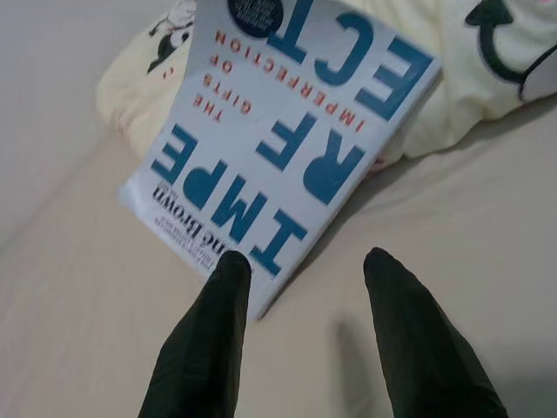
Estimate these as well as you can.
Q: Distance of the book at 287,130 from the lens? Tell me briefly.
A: Depth: 22.9 cm.
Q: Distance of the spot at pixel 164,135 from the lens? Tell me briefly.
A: Depth: 26.7 cm.
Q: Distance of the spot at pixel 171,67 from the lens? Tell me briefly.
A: Depth: 53.2 cm.
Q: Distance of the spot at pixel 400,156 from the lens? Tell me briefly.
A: Depth: 22.2 cm.
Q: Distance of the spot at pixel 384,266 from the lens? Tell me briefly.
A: Depth: 10.0 cm.
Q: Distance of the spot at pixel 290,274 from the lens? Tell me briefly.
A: Depth: 23.6 cm.
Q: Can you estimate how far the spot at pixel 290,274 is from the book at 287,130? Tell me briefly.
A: ~9.5 cm
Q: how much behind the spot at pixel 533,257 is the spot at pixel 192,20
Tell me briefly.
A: Estimated 49.1 cm.
